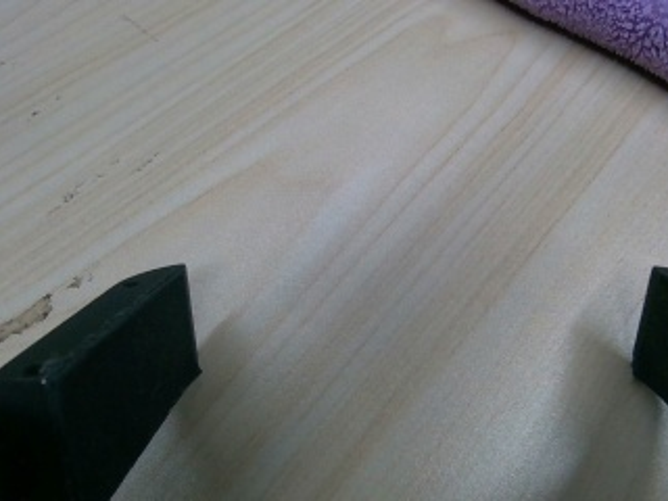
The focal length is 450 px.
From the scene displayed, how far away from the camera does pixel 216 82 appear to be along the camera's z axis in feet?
0.46

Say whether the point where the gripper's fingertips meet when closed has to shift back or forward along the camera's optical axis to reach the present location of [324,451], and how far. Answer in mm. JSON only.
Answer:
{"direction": "back", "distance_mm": 21}

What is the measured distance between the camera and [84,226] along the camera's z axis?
119mm

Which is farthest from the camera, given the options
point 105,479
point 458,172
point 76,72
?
point 76,72

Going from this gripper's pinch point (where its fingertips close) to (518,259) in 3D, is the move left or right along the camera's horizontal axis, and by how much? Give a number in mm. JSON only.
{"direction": "right", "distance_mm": 25}

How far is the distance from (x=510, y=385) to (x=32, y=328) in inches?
4.19

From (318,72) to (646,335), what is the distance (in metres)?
0.11

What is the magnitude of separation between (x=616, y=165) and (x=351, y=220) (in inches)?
2.88

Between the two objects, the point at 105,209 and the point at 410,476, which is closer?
the point at 410,476

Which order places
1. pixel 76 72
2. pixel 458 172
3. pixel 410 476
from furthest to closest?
pixel 76 72
pixel 458 172
pixel 410 476

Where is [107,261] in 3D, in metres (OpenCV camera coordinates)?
(-0.054, 0.003, 0.114)

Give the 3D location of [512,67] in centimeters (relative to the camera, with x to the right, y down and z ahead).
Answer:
(5.5, -5.6, 13.3)

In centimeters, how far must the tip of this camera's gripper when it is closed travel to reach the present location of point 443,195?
2.4

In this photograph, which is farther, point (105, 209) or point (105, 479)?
point (105, 209)

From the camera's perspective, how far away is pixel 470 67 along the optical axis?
134 millimetres

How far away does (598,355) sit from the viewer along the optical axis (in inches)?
3.70

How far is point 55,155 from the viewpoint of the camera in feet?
0.43

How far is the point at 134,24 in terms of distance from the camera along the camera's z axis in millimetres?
154

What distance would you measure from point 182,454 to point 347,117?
93 millimetres

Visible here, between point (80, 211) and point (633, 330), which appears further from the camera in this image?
point (80, 211)

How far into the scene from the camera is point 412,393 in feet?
0.31

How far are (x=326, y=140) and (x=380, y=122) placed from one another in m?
0.02

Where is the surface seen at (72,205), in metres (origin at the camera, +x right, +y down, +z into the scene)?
(-0.067, -0.012, 0.122)

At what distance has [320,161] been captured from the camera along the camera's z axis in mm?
123

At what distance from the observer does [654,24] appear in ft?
0.39

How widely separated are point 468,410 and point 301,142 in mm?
80

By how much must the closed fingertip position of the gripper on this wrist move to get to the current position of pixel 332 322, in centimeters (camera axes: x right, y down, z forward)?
(-2.0, 0.9, -1.0)
